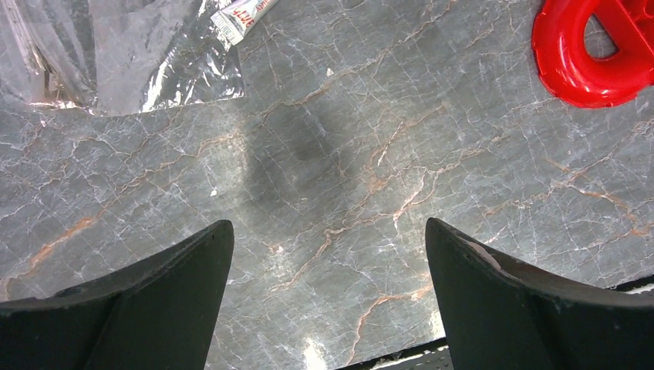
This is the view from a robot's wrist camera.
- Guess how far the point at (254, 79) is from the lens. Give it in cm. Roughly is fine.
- Around 20 centimeters.
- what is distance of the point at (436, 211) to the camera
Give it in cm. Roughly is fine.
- Around 23 centimeters.
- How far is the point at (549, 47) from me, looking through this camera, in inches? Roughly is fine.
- Around 8 inches.
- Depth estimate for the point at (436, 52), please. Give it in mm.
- Around 208 millimeters.
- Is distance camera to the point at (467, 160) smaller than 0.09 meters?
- No.
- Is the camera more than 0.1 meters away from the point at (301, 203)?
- Yes.
